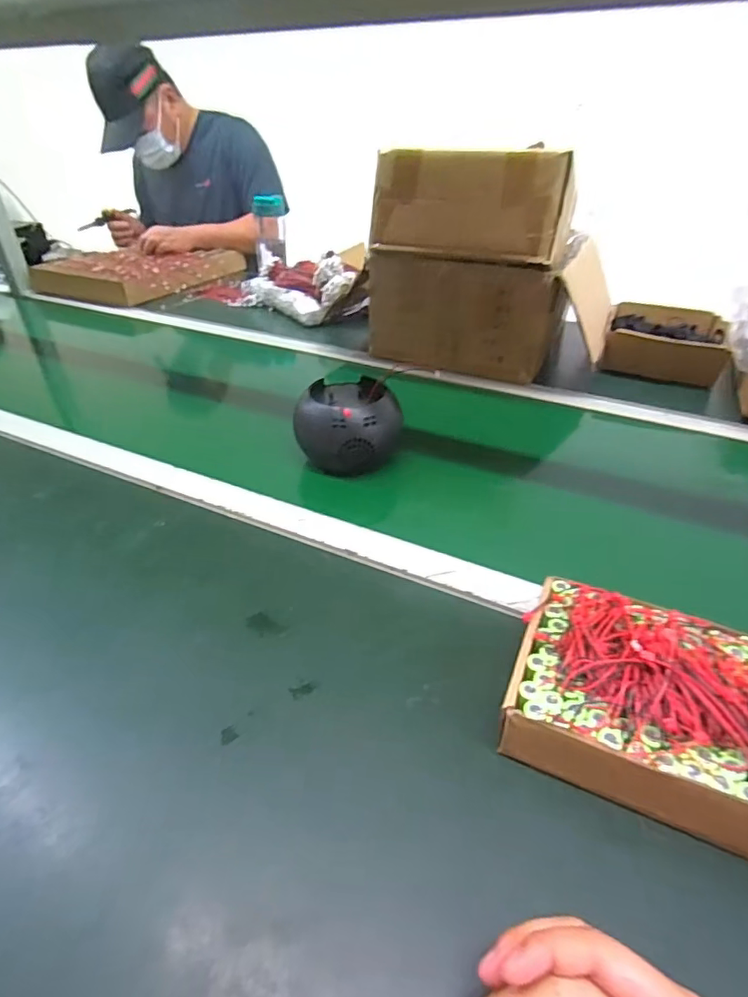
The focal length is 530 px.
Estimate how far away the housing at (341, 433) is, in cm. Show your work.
Edge pixels: (292, 425), (403, 425)
Real size ≈ 13.7 cm
Size in the image = 403 - 292 = 111 px
Depth = focal length · real size / size in the image = 530 · 13.7 / 111 = 65.4 cm
